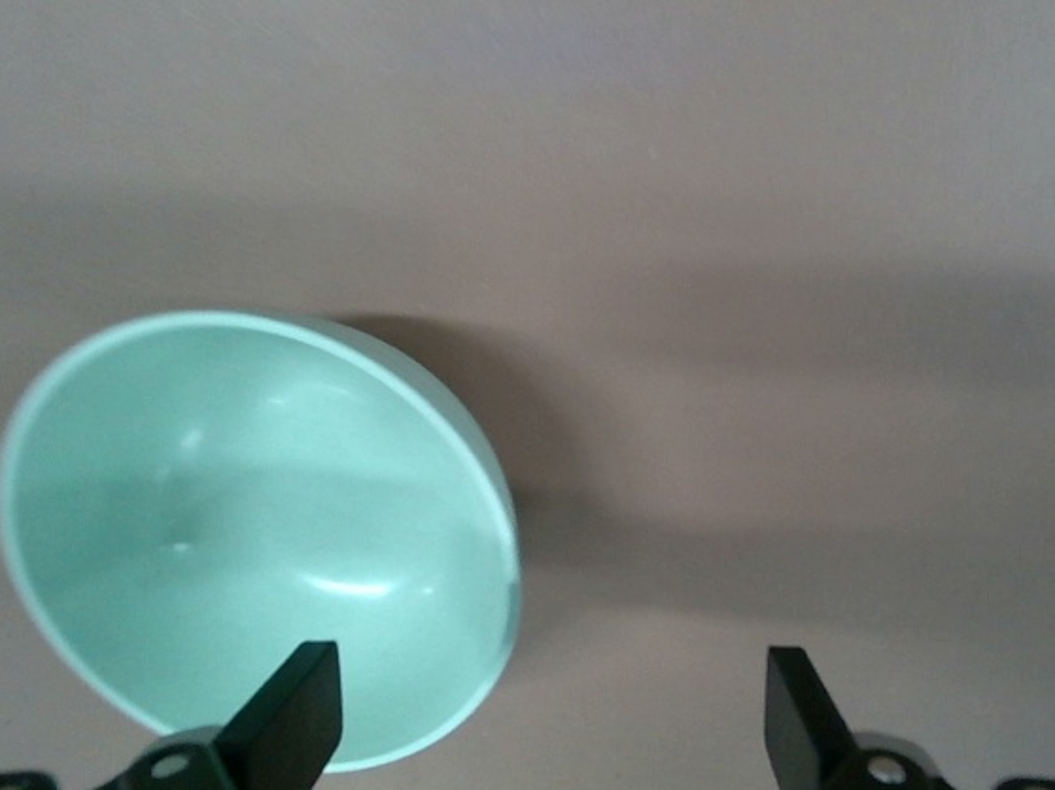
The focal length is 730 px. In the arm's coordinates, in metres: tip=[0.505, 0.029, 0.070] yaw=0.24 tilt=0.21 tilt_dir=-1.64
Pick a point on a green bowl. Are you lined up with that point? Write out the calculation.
Green bowl: at (235, 486)
Spot straight below the gripper: (587, 507)
Offset right in the image: about -0.110 m
Offset up in the image: about 0.009 m
Image right, in the arm's axes = (cos(yaw), sin(yaw)) = (cos(0.24), sin(0.24)) = (0.971, 0.238)
Image up, in the arm's axes = (-sin(yaw), cos(yaw)) = (-0.238, 0.971)
Move = offset right * image right + offset up * image up = -0.110 * (0.971, 0.238) + 0.009 * (-0.238, 0.971) = (-0.109, -0.017) m
New position = tip + move = (0.505, 0.029) + (-0.109, -0.017) = (0.396, 0.012) m
Distance to move = sqrt((-0.109)^2 + (-0.017)^2) = 0.110 m
Lined up (within 0.02 m)? 0.110 >= 0.02, so no
